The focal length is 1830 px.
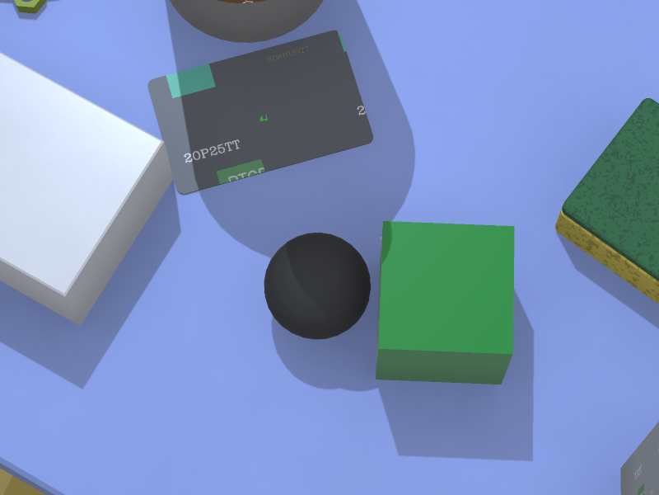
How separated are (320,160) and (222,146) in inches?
1.66

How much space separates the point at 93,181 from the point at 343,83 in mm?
124

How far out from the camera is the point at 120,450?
2.409 ft

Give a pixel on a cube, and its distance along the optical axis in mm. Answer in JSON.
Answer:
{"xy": [445, 303], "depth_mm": 699}

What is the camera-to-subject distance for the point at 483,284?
70.1 cm

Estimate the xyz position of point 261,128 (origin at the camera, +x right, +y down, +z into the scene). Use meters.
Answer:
(-0.029, -0.050, 0.774)

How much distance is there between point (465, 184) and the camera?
30.21 inches

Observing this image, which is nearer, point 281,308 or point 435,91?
point 281,308

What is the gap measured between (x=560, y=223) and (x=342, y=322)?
0.102 m

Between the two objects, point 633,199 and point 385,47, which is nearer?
point 633,199

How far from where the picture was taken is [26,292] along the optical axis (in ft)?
2.445

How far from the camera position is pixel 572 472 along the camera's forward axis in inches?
28.78

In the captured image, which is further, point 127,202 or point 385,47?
point 385,47

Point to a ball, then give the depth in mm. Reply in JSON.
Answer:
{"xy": [317, 285], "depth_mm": 710}

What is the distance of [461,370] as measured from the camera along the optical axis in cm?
72.2

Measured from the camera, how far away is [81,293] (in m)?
0.726

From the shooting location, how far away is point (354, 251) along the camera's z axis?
72.6 cm

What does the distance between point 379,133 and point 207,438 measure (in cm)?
14.9

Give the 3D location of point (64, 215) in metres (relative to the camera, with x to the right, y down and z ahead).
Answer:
(-0.104, -0.012, 0.715)
